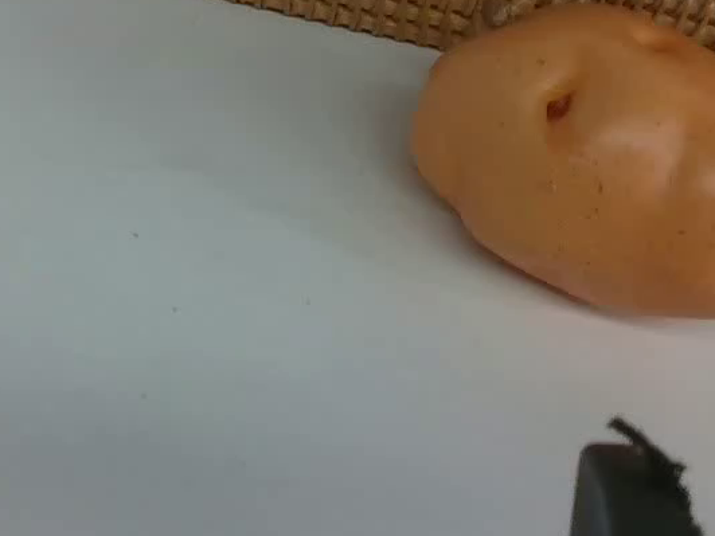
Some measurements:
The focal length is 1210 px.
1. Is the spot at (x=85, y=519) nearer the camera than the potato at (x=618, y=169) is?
yes
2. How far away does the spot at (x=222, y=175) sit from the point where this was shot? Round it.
29 cm
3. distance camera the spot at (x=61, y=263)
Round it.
25 cm
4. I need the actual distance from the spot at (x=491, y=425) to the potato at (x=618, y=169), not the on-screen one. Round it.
6 cm
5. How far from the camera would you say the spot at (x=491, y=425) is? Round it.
27 cm
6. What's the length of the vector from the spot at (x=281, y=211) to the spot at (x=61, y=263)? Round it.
6 cm
